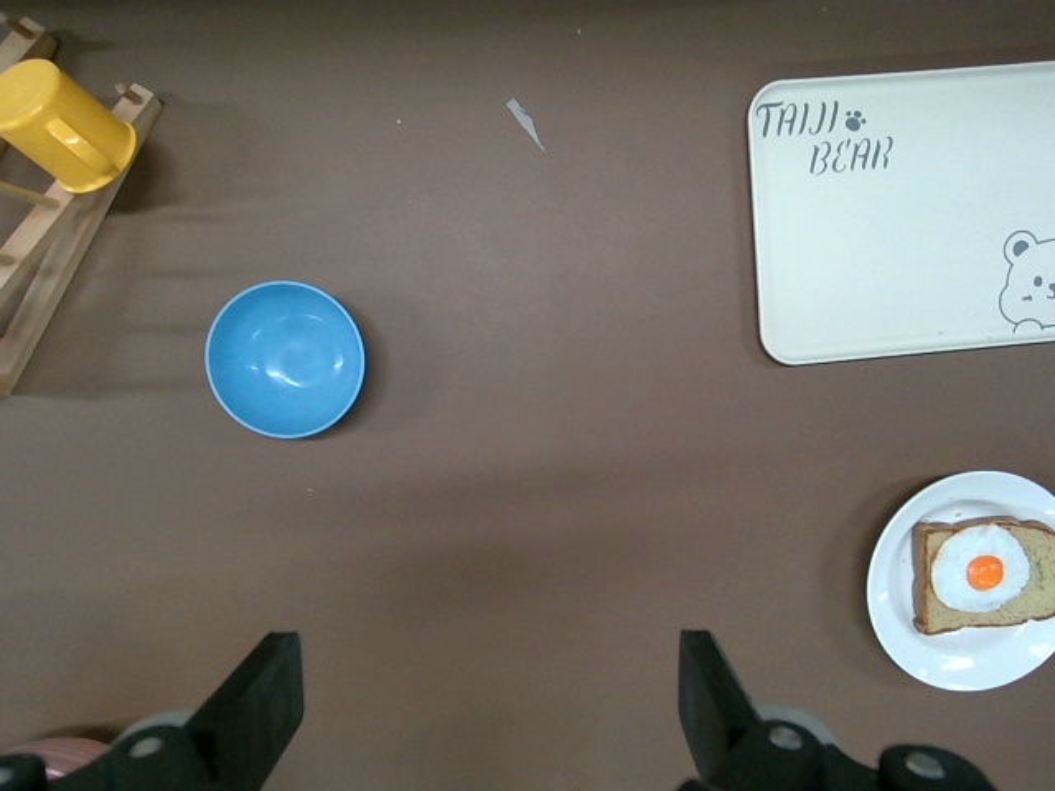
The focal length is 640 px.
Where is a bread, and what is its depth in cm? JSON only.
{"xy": [958, 618], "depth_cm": 60.7}
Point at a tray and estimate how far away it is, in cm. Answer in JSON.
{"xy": [902, 188], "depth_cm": 60.6}
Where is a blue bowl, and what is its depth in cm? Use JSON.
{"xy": [284, 345], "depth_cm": 57.5}
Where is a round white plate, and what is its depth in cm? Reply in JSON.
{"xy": [968, 659], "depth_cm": 63.1}
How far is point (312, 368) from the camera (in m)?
0.58
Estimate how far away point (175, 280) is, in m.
0.58
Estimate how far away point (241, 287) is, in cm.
58.4
